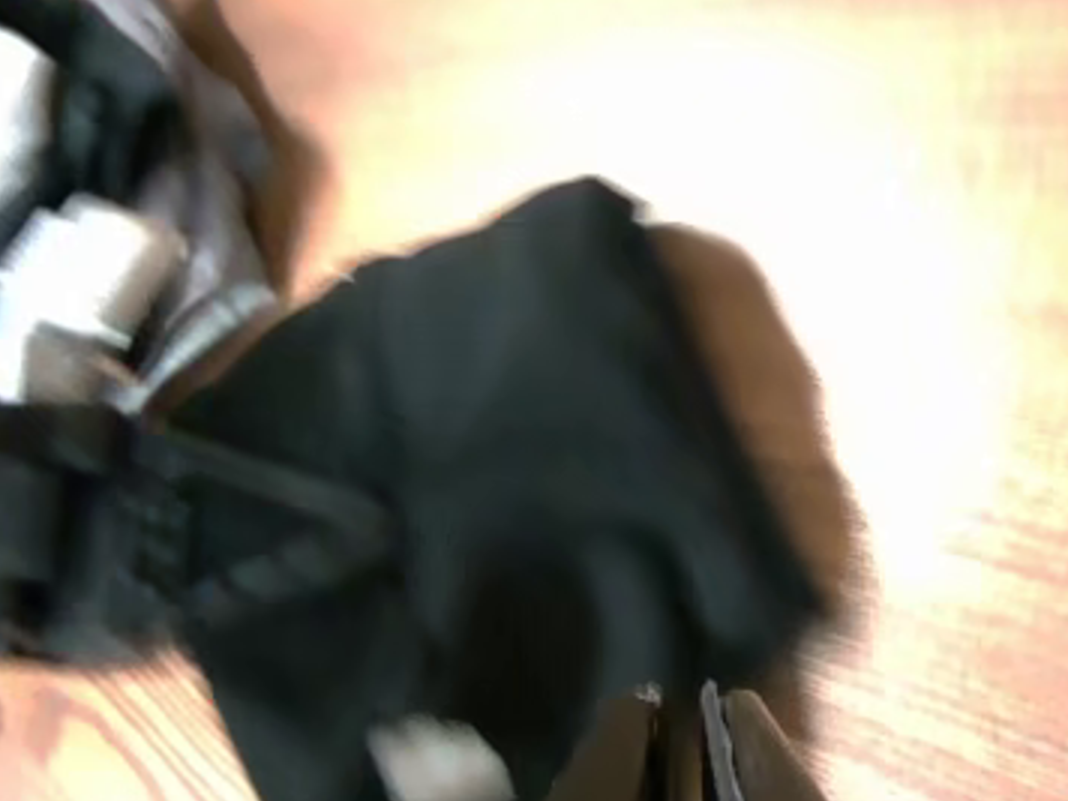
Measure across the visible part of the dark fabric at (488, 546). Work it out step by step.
Physical span ~ 18.3 cm
Endpoints: (207, 679), (731, 432)
Span in pixels = sqrt((731 - 207)**2 + (679 - 432)**2) = 579 px
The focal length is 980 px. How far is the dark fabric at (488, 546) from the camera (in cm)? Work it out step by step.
Distance from the camera = focal length * physical span / span in pixels = 980 * 18.3 / 579 = 31.0 cm
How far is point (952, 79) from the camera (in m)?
0.298
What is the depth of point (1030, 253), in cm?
27.3
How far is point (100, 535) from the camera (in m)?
0.251
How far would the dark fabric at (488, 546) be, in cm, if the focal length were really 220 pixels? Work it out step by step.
Distance from the camera = focal length * physical span / span in pixels = 220 * 18.3 / 579 = 7.0 cm
